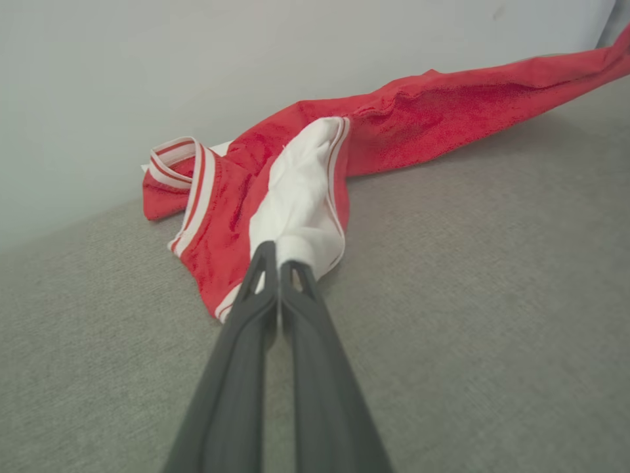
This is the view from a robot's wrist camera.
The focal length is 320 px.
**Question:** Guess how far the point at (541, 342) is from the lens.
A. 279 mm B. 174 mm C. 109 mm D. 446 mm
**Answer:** B

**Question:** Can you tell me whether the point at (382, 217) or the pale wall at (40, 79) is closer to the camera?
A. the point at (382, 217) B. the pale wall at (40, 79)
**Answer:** A

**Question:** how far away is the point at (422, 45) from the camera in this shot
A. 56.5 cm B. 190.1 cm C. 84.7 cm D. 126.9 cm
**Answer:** A

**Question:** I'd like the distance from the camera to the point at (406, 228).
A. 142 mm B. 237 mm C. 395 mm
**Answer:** B

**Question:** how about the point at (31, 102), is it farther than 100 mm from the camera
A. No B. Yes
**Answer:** B

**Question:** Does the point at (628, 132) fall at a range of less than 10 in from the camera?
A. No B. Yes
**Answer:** A

